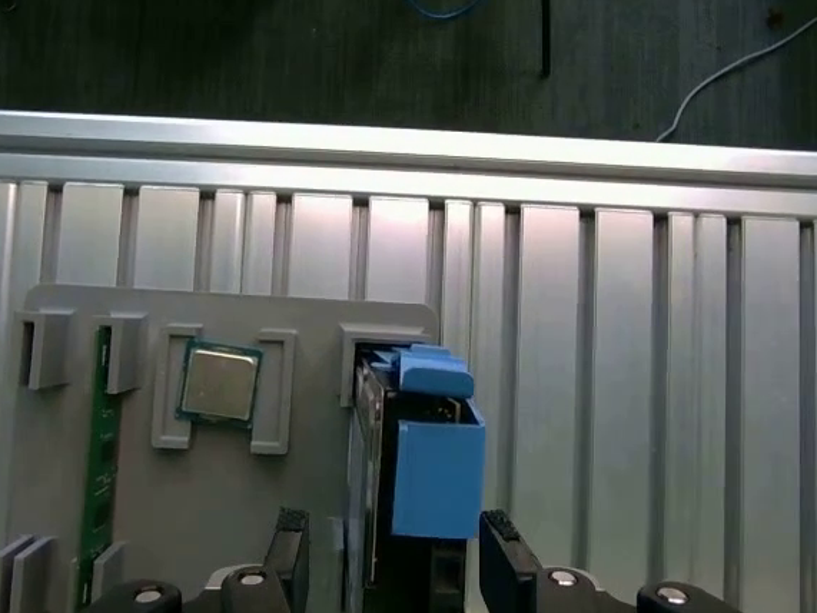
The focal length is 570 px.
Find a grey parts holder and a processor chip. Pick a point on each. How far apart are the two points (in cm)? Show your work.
Grey parts holder: at (202, 491), depth ≈ 27.5 cm
Processor chip: at (221, 373), depth ≈ 26.6 cm
Difference across the image ≈ 6.1 cm
Depth difference = 27.5 - 26.6 = 0.9 cm
Total distance = sqrt(difference across the image^2 + depth difference^2) = sqrt(6.1^2 + 0.9^2) = 6.2 cm
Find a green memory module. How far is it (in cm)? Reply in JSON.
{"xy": [106, 406], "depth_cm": 26.1}
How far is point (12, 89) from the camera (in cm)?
112.7
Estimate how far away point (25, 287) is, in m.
0.28
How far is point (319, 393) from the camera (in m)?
0.28
